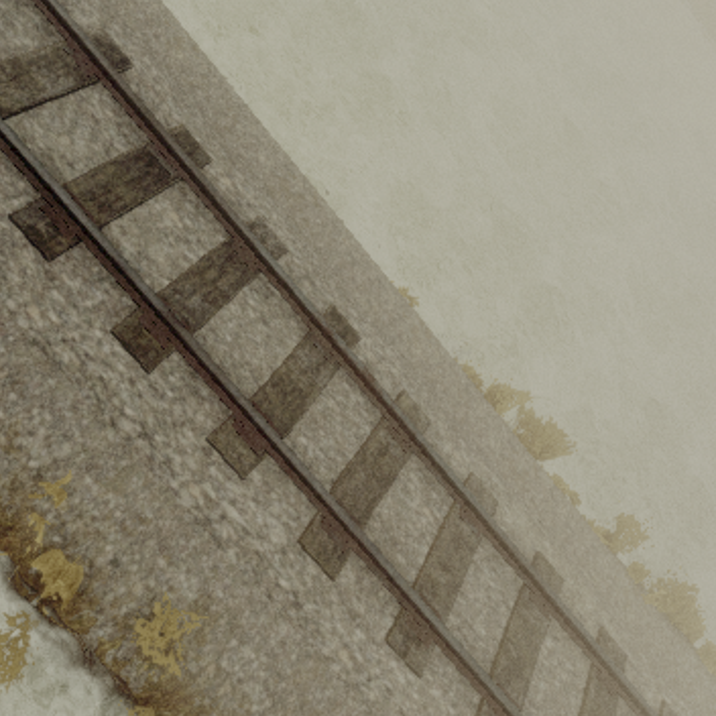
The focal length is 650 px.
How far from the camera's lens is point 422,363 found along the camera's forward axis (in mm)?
8986

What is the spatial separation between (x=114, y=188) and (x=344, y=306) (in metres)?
3.11

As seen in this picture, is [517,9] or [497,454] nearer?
[497,454]

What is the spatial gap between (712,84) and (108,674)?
29729 millimetres

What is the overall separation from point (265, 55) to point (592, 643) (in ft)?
33.0

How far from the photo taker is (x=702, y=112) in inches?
957

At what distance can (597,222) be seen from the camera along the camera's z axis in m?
16.0

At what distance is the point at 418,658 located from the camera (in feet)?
23.3

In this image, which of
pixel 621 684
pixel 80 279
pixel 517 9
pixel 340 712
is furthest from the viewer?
pixel 517 9

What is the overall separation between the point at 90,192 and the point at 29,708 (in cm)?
484

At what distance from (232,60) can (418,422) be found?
6.64 meters

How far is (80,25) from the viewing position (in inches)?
275

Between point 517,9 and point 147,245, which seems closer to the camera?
point 147,245

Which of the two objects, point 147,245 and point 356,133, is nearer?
point 147,245

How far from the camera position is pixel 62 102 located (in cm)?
651

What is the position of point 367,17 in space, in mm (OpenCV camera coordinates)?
(164, -7122, 13188)

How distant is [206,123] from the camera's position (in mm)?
7847

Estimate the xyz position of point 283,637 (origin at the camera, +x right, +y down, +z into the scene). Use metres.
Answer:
(-0.74, 2.67, 6.42)

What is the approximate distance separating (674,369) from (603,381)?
3016 millimetres

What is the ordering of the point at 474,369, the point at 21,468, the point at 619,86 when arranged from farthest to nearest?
the point at 619,86
the point at 474,369
the point at 21,468

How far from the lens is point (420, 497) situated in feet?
26.1

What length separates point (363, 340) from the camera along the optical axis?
8203 millimetres

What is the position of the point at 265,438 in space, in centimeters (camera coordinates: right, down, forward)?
(-97, 81, 670)
